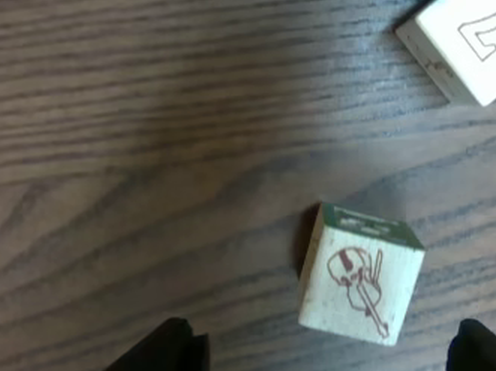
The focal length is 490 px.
How close are the fingertips to the green-faced cube at 364,253, distance-wise, in inches?
1.8 inches

